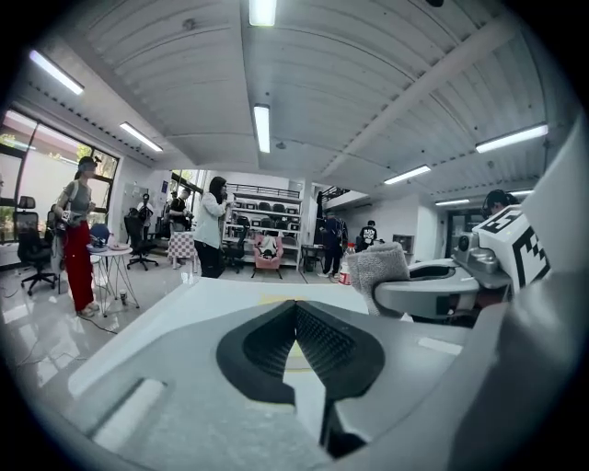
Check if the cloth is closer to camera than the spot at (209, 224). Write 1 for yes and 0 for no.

1

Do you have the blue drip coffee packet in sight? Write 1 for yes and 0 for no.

0

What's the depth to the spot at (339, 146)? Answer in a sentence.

I'd estimate 8.7ft.

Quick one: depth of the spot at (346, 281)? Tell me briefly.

Somewhere near 2.0ft.

